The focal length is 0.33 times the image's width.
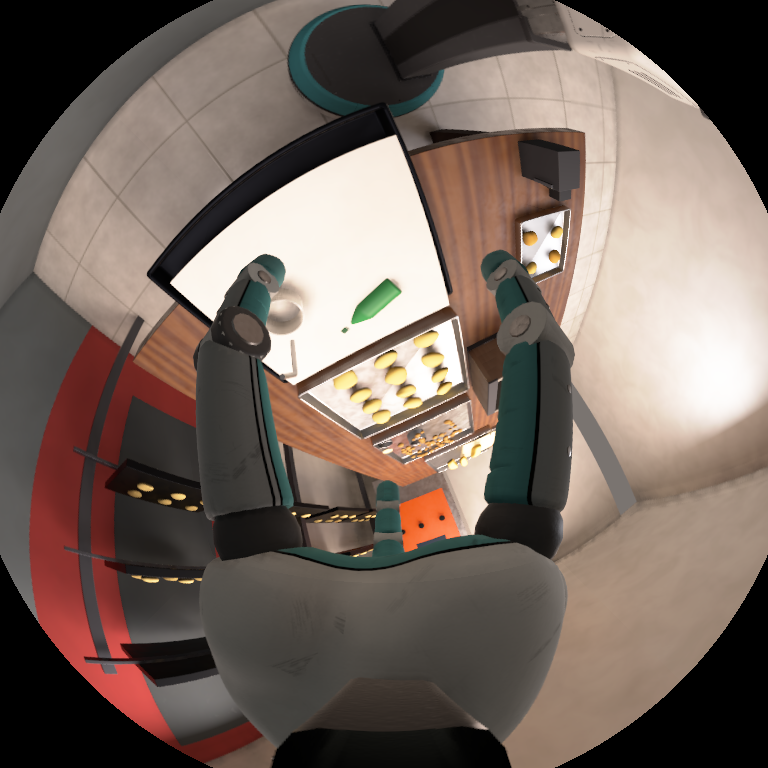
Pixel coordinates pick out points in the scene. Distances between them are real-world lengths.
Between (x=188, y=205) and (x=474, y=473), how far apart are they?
13.784ft

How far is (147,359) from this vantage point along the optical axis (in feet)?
1.645

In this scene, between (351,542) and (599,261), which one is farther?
(351,542)

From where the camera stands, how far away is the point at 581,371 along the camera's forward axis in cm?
312.6

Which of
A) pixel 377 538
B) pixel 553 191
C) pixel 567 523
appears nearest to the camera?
pixel 377 538

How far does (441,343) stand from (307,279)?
0.529 m

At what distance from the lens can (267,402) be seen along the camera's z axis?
0.179 ft

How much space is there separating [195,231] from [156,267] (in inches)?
4.19

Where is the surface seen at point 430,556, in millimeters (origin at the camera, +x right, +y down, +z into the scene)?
(7, 26, 32)

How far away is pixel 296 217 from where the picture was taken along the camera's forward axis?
0.367m

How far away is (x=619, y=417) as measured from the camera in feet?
8.040

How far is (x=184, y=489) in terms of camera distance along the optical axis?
81.8cm

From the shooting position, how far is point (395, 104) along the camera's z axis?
1.700 ft

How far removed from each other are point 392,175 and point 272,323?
398mm

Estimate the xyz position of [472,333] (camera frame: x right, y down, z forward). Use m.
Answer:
(0.324, -0.185, 0.875)

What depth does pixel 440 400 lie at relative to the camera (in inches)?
44.43

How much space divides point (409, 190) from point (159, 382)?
2.005 meters

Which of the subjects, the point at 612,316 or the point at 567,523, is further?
the point at 567,523

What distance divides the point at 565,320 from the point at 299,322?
3192 millimetres

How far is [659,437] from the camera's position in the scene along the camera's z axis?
1.664m

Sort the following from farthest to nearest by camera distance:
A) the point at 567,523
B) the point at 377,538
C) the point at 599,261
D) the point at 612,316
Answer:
the point at 567,523
the point at 612,316
the point at 599,261
the point at 377,538

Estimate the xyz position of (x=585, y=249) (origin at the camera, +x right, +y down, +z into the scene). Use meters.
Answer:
(1.918, -1.281, 1.627)

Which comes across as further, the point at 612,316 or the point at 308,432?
the point at 612,316
